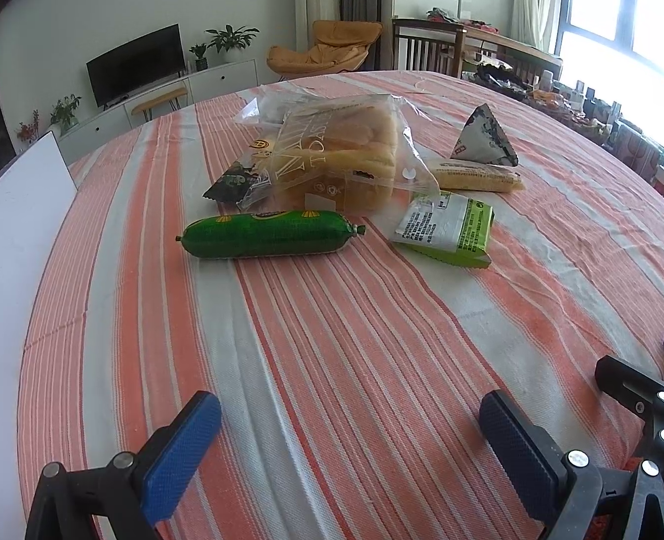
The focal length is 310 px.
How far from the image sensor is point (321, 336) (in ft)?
0.419

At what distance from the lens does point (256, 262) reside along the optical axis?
16.2 centimetres

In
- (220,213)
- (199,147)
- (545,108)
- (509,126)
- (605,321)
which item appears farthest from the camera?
(545,108)

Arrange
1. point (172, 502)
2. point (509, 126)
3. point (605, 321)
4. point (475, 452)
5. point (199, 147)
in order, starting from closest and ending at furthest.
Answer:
point (172, 502) → point (475, 452) → point (605, 321) → point (199, 147) → point (509, 126)

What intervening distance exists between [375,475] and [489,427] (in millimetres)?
45

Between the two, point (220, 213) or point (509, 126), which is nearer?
point (220, 213)

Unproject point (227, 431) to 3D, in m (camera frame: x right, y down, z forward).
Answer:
(-0.041, 0.060, 0.100)

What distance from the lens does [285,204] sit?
17.4cm

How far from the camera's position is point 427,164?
0.200m

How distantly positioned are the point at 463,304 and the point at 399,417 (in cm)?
6.4

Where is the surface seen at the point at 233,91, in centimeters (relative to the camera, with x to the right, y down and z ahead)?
(-86.6, -158.1, 224.3)

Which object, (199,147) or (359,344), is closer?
(359,344)

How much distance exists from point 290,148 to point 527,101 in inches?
31.66

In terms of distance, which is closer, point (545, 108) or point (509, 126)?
point (509, 126)

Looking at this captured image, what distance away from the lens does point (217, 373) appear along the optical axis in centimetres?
11.7

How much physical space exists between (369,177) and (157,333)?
0.133 meters

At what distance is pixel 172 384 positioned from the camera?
0.114 metres

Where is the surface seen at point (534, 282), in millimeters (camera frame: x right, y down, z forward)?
(111, 4, 142)

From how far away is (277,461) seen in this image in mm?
91

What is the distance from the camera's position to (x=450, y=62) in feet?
4.990

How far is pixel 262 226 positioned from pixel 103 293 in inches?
4.60

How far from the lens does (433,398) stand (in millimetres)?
105

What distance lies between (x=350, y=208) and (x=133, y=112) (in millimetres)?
2655
